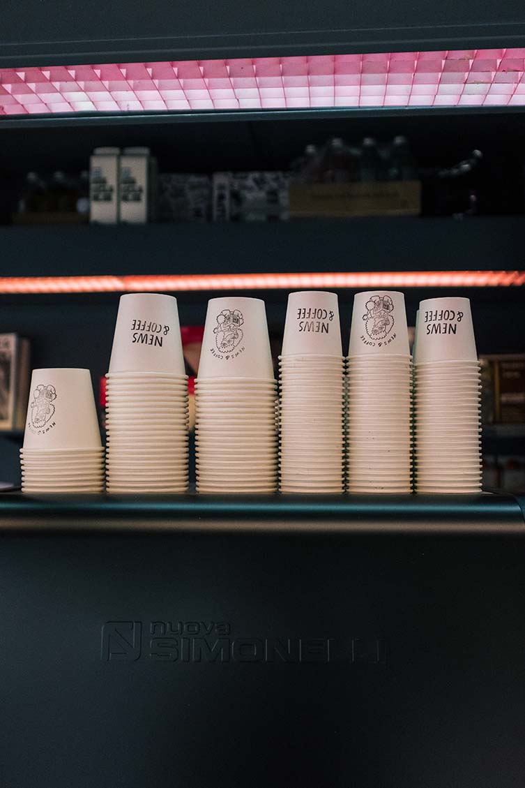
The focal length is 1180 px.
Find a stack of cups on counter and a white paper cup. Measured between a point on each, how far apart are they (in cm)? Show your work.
Stack of cups on counter: pixel (379, 396), depth ~ 128.1 cm
White paper cup: pixel (236, 340), depth ~ 130.2 cm
Gap across the image ~ 16.8 cm
Depth gap = 130.2 - 128.1 = 2.1 cm
Total distance = sqrt(gap across the image**2 + depth gap**2) = sqrt(16.8**2 + 2.1**2) = 16.9 cm
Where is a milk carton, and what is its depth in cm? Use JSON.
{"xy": [104, 185], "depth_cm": 272.4}
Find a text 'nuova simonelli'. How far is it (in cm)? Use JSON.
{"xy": [228, 645], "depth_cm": 118.4}
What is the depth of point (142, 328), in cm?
131.1
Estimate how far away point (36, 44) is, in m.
1.327
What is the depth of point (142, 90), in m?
1.410
